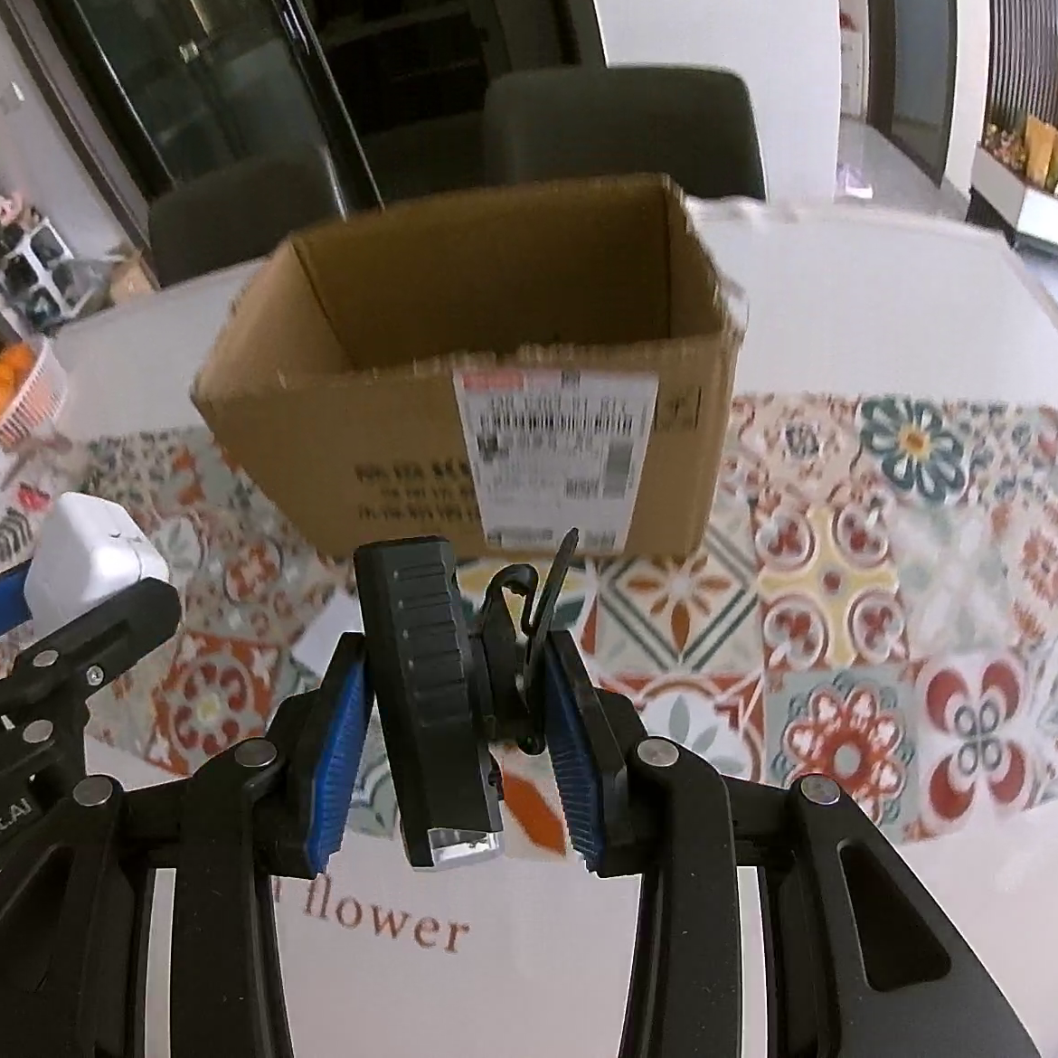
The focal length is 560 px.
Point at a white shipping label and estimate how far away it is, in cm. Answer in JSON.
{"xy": [559, 443], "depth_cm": 22.2}
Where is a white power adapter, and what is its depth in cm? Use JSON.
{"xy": [91, 550], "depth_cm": 12.8}
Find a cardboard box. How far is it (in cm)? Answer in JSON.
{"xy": [569, 321], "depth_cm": 33.9}
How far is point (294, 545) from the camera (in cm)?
37.4
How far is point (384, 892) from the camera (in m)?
0.23
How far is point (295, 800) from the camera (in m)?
0.07
